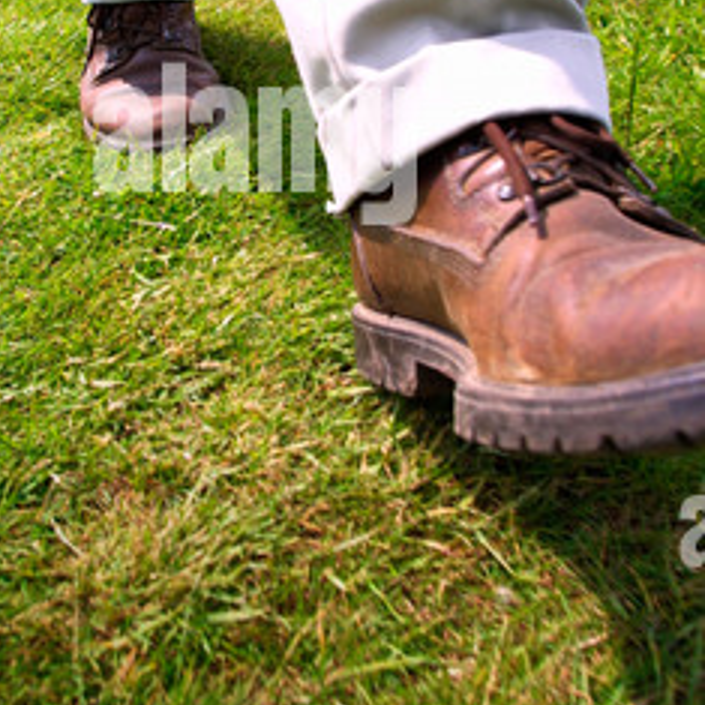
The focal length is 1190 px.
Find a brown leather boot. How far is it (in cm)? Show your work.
Location: (145, 73)
Opposite edges: (142, 148), (148, 1)
Apparent span = √((148 - 142)² + (148 - 1)²) = 147 px
True span ≈ 12.0 cm
Depth = focal length × true span / apparent span = 1190 × 12.0 / 147 = 97.1 cm
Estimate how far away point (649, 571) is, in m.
0.591
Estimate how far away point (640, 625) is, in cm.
57.1
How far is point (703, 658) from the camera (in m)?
0.559
